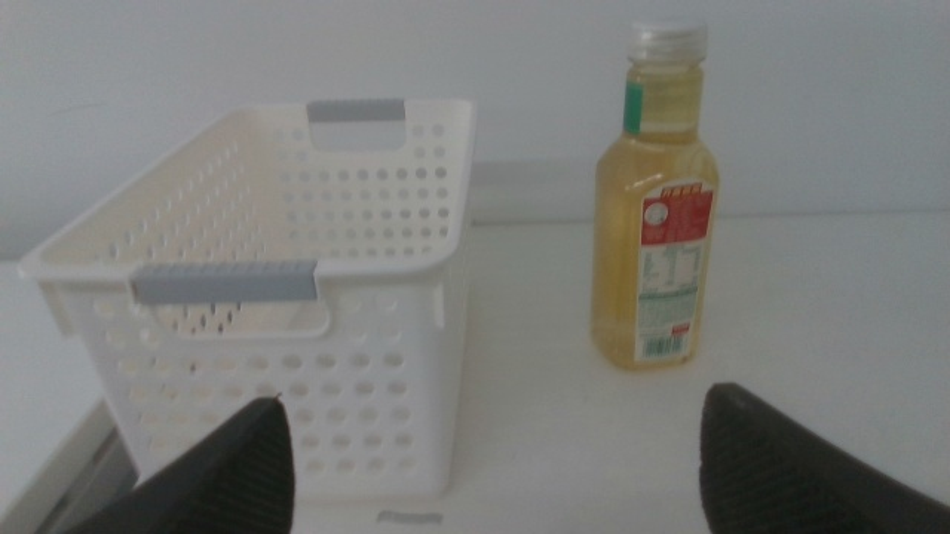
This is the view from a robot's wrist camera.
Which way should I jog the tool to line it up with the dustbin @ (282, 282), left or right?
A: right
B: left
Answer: B
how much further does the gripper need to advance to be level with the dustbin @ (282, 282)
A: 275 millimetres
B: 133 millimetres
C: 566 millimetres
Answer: B
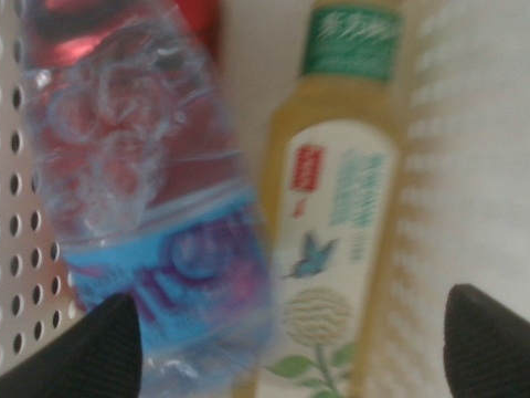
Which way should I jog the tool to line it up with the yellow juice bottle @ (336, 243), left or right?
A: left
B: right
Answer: B
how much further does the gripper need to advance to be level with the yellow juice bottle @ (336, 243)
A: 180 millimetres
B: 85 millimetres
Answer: B
